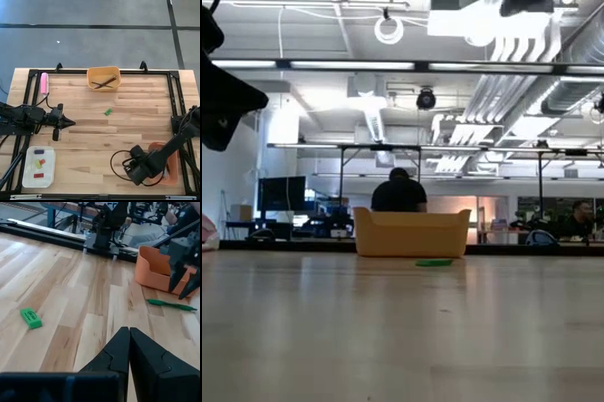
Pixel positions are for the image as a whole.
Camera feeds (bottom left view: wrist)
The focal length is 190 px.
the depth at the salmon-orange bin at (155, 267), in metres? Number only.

0.605

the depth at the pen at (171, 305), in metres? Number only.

0.458

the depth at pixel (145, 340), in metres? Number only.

0.084

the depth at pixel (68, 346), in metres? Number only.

0.293

